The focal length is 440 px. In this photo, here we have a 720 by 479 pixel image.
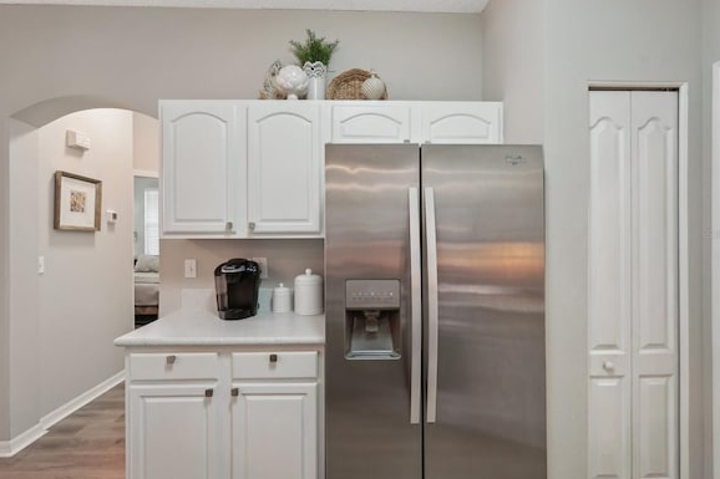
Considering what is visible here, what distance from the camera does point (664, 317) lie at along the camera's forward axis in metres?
1.95

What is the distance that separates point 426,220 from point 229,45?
1829 millimetres

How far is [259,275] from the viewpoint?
8.58 feet

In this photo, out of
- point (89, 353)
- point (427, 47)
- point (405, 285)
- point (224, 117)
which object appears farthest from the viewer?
point (89, 353)

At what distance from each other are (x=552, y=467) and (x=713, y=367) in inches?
31.7

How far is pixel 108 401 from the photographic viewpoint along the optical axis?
3611 millimetres

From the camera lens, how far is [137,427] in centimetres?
200

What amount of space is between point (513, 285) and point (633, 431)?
85cm

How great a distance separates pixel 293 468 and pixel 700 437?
1.81m

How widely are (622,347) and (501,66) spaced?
1.58 m

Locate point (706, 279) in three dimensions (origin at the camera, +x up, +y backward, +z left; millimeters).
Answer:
(-173, -1922, -1509)

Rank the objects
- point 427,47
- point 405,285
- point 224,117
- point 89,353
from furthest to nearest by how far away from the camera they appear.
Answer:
1. point 89,353
2. point 427,47
3. point 224,117
4. point 405,285

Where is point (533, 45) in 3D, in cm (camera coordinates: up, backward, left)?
(89, -200, -80)

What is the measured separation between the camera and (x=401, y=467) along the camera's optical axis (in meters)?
1.89

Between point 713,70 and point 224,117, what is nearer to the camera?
point 713,70

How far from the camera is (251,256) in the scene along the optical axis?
2.74 metres

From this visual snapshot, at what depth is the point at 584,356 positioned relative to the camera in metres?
1.91

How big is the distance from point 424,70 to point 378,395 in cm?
201

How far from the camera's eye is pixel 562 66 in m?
1.89

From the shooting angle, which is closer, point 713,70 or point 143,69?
point 713,70

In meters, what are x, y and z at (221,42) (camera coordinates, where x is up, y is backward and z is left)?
(1.24, -2.72, 0.88)

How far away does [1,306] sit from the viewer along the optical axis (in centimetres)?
272

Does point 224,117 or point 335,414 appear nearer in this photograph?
point 335,414
